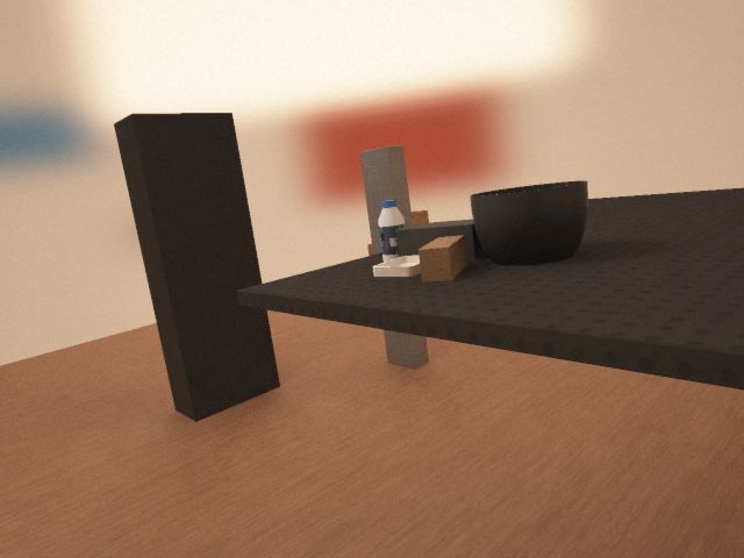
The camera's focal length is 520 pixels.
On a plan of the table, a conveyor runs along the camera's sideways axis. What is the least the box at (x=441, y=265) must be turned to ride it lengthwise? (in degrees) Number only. 69
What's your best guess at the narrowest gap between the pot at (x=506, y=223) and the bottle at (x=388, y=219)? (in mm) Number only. 168
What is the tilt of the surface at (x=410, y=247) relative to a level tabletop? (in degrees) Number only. 90
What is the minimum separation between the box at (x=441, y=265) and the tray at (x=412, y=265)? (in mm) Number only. 11
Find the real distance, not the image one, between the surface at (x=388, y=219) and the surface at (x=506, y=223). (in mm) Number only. 283
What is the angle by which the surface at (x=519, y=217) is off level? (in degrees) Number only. 85
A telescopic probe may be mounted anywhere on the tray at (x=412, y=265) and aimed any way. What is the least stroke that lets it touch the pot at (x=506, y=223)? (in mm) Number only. 77
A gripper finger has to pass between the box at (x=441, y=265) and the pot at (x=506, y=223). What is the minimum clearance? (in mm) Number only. 20
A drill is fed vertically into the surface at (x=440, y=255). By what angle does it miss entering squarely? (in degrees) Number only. 90
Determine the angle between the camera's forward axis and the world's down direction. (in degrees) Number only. 80
